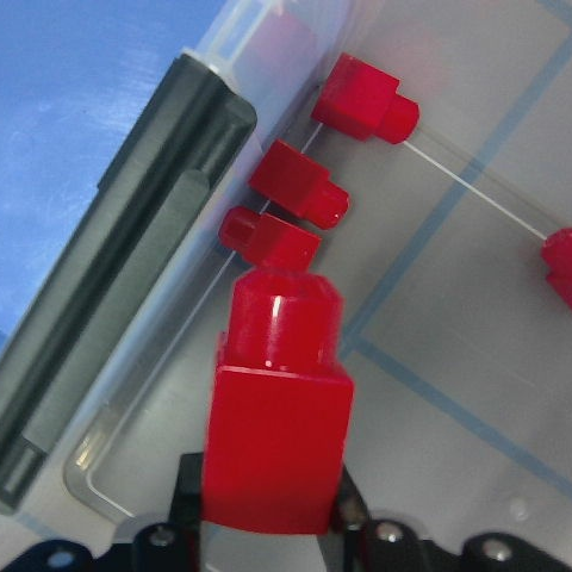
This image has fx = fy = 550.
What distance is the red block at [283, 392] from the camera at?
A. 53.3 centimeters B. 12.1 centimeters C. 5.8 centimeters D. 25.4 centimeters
B
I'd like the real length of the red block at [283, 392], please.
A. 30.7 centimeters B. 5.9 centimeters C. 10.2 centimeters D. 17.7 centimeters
B
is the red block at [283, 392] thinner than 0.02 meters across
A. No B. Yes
A
